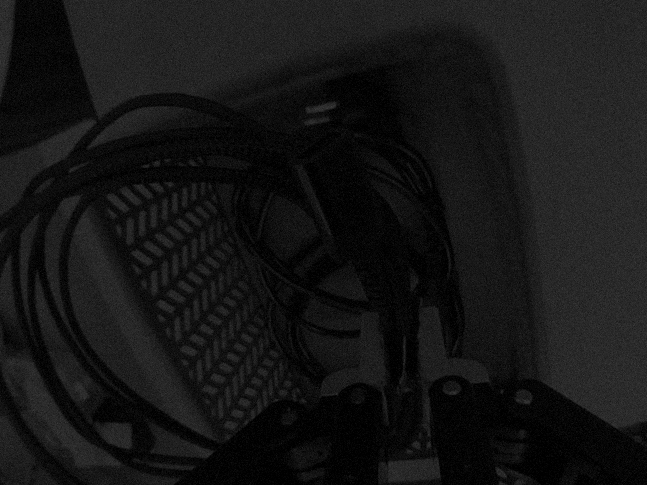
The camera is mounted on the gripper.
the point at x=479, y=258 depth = 31.3 centimeters
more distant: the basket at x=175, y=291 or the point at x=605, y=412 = the point at x=605, y=412
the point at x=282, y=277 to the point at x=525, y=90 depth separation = 7.8 centimeters
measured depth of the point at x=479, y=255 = 31.2 centimeters
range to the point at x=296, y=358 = 38.3 centimeters
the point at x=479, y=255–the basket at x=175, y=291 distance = 21.4 centimeters
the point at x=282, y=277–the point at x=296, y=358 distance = 8.7 centimeters
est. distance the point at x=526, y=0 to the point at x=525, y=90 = 6.1 centimeters
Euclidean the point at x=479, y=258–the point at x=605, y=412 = 21.9 centimeters
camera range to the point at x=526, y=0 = 23.6 centimeters
